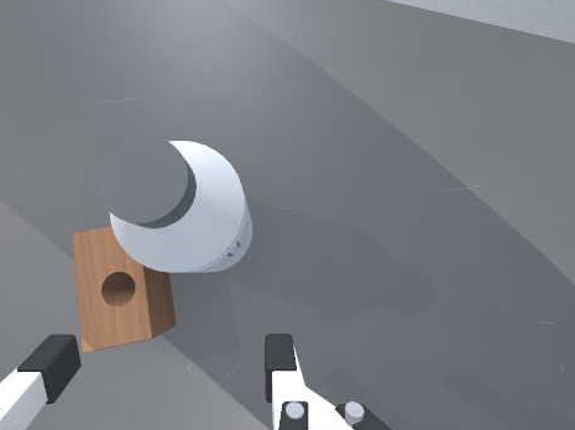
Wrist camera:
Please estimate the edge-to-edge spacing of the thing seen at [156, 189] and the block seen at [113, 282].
Approx. 0.5 centimetres.
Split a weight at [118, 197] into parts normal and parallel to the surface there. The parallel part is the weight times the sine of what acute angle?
Approx. 0°.
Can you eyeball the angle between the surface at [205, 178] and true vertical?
Approx. 34°.
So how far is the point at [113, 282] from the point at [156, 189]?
Approx. 11.8 centimetres.
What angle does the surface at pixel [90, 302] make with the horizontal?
Approx. 0°.
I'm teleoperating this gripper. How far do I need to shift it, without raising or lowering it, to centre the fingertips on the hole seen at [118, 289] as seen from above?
Approx. 5.4 centimetres.
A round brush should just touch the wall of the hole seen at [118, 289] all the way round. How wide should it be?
Approx. 2.0 centimetres.
